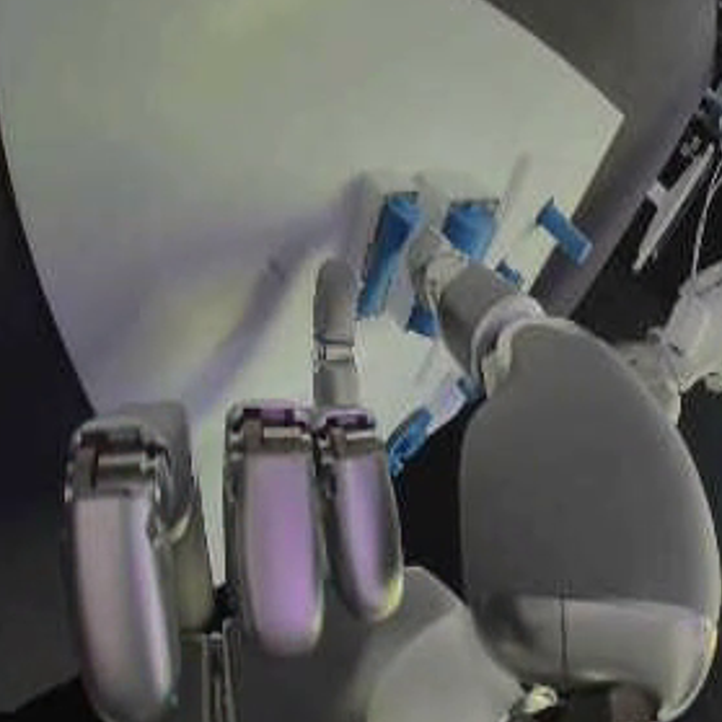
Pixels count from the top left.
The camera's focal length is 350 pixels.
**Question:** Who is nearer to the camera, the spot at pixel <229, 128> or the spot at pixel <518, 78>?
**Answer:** spot at pixel <229, 128>

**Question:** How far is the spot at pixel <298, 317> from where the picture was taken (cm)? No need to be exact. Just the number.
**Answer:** 16

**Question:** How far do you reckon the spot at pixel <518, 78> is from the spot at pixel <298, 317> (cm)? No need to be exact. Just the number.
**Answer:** 15

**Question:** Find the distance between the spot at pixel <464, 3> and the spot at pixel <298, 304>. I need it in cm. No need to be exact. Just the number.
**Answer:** 12

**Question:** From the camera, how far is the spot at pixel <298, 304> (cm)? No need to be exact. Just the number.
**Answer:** 15

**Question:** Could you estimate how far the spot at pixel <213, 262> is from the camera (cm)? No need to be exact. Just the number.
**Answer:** 11

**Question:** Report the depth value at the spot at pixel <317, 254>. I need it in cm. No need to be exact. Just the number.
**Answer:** 14

